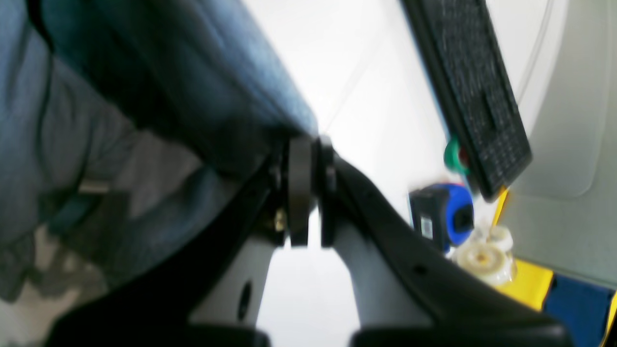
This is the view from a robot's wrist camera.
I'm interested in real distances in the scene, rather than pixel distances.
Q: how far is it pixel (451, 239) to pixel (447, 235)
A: 8 millimeters
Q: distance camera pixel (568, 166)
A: I'd say 409 millimeters.
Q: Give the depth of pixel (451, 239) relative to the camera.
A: Depth: 330 millimeters.
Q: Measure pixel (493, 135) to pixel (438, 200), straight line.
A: It's about 156 millimeters.
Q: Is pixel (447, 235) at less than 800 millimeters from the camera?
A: yep
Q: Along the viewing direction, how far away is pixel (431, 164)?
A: The depth is 372 millimeters.
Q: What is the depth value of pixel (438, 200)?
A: Maybe 325 millimeters.
